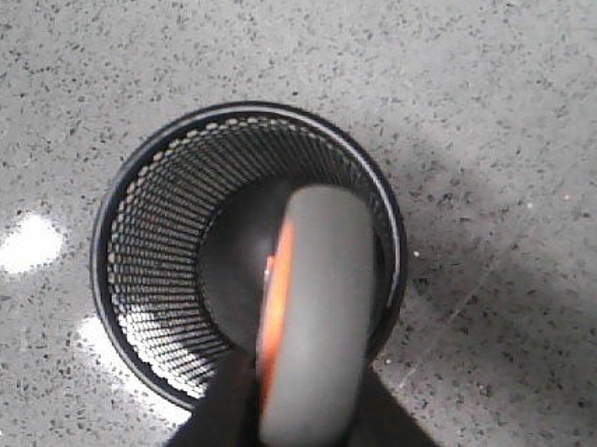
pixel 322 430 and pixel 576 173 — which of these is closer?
pixel 322 430

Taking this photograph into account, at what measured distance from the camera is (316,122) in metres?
0.191

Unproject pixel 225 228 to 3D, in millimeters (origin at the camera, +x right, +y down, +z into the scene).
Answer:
(-29, 2, 275)

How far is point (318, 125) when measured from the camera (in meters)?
0.191

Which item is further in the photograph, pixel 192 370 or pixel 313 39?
pixel 313 39

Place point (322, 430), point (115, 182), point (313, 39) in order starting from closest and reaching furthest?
1. point (322, 430)
2. point (115, 182)
3. point (313, 39)

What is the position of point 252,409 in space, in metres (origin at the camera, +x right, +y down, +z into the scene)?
(-0.006, 0.025, 0.094)

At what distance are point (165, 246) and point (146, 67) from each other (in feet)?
0.334

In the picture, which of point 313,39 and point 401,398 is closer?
point 401,398

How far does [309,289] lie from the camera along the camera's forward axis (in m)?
0.079

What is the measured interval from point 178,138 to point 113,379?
0.128 metres

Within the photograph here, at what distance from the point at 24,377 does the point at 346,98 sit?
180mm

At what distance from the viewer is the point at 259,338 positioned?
0.119 m

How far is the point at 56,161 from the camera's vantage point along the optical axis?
0.301 meters

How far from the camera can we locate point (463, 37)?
0.289 m

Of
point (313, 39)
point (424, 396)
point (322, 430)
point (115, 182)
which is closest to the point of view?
point (322, 430)

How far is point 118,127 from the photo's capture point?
300mm

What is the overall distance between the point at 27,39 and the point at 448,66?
188mm

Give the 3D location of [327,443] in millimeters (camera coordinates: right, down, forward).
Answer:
(3, 26, 81)

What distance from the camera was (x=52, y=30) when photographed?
1.014 feet

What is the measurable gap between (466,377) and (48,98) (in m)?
0.215

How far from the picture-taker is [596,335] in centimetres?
26.9

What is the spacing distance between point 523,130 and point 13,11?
232 mm
